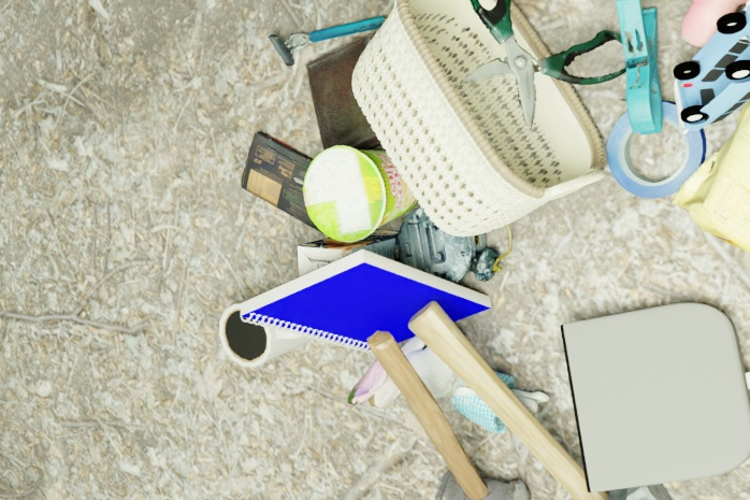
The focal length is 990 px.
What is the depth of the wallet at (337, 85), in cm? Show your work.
Edge pixels: (355, 36), (363, 149)
Real size across the line of sight ≈ 12.3 cm
Size in pixels = √((363 - 355)² + (149 - 36)²) = 113 px
Distance = focal length × real size / size in pixels = 990 × 12.3 / 113 = 107.8 cm
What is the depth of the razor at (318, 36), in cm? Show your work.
Edge pixels: (268, 40), (385, 20)
Real size across the line of sight ≈ 12.9 cm
Size in pixels = √((385 - 268)² + (40 - 20)²) = 119 px
Distance = focal length × real size / size in pixels = 990 × 12.9 / 119 = 107.3 cm
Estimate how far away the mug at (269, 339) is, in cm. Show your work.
Edge pixels: (225, 309), (304, 344)
Real size across the line of sight ≈ 10.0 cm
Size in pixels = √((304 - 225)² + (344 - 309)²) = 86 px
Distance = focal length × real size / size in pixels = 990 × 10.0 / 86 = 115.1 cm
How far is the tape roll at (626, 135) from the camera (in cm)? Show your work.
Edge pixels: (606, 149), (706, 149)
Real size across the line of sight ≈ 9.5 cm
Size in pixels = 706 - 606 = 100 px
Distance = focal length × real size / size in pixels = 990 × 9.5 / 100 = 94.0 cm
